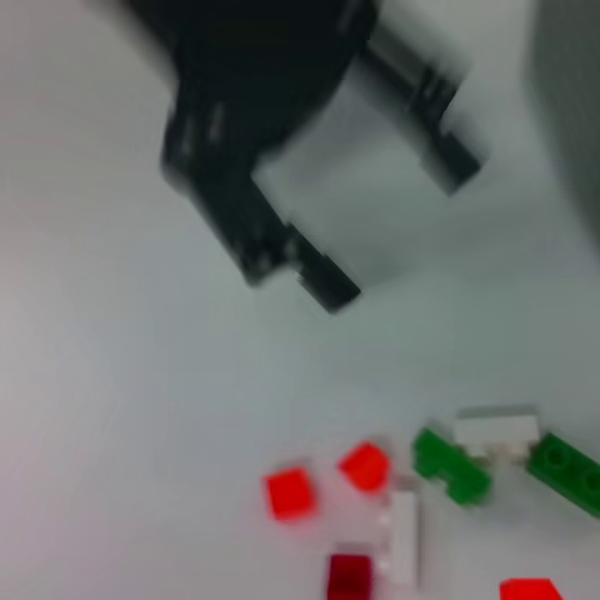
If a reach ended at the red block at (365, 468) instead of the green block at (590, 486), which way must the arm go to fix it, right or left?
right
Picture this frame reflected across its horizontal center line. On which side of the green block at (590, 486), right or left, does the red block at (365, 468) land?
left
